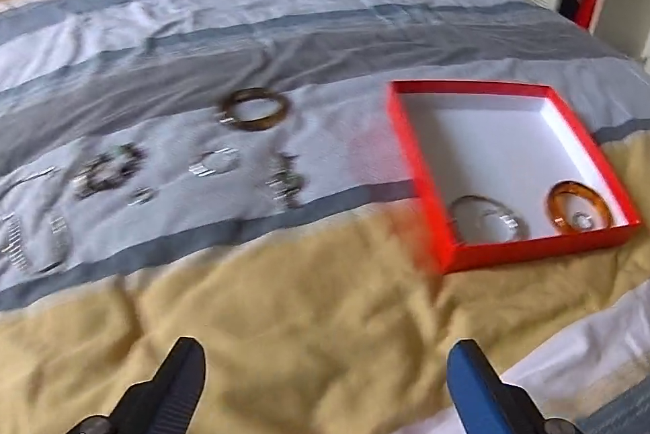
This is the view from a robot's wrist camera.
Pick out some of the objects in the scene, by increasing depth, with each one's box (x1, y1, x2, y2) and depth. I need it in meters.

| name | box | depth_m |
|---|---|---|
| silver bracelet | [1, 213, 71, 274] | 0.306 |
| silver ring | [448, 194, 528, 242] | 0.339 |
| brown bangle | [546, 180, 614, 234] | 0.347 |
| silver ring | [189, 147, 240, 177] | 0.372 |
| red box | [389, 80, 642, 273] | 0.406 |
| brown bangle | [219, 87, 290, 131] | 0.441 |

